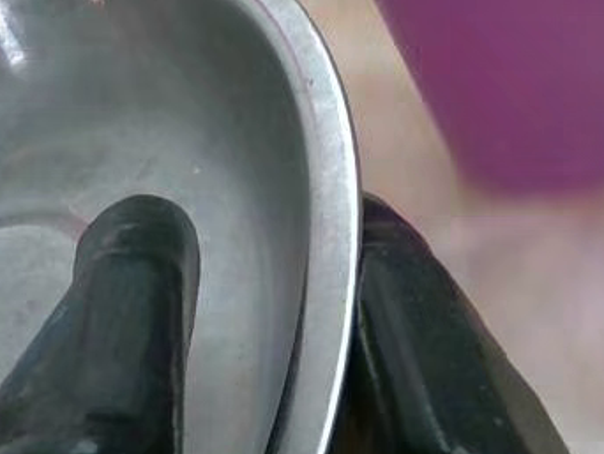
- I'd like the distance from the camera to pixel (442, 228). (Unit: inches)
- 6.4 inches, roughly.
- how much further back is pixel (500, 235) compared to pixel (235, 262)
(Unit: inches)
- Pixel (500, 235) is 1.2 inches farther back.
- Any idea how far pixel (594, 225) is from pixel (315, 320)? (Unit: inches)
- Roughly 3.9 inches.
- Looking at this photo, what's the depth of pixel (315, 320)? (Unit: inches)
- I'd estimate 2.6 inches.
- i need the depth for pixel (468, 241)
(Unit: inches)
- Looks like 6.2 inches.
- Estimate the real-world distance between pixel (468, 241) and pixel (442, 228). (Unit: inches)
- It's about 0.3 inches.
